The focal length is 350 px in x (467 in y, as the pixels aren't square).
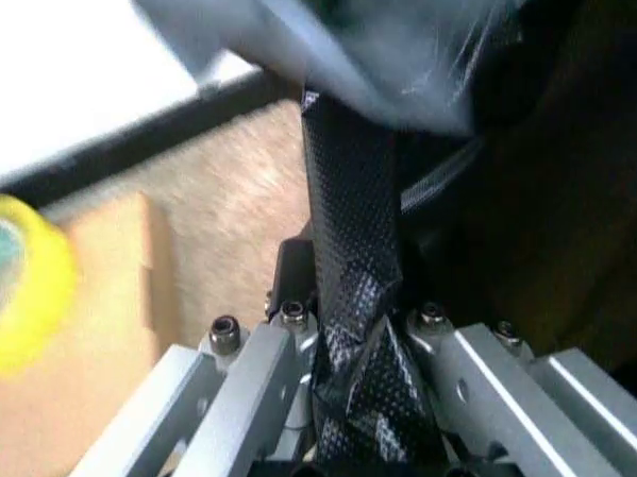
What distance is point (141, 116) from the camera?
0.41m

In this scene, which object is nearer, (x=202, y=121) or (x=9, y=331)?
(x=9, y=331)

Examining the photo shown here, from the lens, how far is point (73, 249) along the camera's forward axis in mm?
329

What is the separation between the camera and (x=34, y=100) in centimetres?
34.1

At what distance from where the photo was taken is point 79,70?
0.34 metres

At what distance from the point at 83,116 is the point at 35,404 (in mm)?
231

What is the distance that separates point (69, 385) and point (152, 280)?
0.292ft

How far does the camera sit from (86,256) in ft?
1.07

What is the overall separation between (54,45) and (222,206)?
19.9 centimetres

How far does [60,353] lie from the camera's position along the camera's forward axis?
0.958 ft

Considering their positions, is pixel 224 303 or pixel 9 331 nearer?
pixel 9 331

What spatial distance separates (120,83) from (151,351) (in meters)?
0.23

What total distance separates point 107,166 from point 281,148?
222mm

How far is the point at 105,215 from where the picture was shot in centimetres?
34.3

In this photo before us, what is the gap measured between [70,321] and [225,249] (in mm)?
156

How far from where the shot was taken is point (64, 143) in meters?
0.39

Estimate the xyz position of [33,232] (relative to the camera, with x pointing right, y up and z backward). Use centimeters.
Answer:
(-24.6, 0.4, -28.8)

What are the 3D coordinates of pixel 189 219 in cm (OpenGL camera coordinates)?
(-15.7, 1.7, -41.5)

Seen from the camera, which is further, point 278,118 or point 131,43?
point 278,118

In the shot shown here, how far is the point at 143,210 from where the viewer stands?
1.129 feet

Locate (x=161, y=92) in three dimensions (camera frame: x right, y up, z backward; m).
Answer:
(-0.186, 0.129, -0.399)
